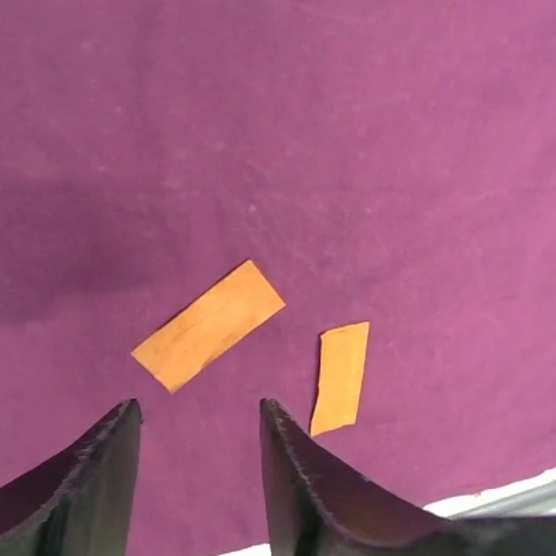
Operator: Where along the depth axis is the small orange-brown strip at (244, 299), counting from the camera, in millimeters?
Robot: 203 mm
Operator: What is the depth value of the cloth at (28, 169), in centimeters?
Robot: 15.4 cm
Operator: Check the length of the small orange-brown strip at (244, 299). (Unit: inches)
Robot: 2.2 in
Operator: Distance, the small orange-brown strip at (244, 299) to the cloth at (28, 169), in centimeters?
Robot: 8.8 cm
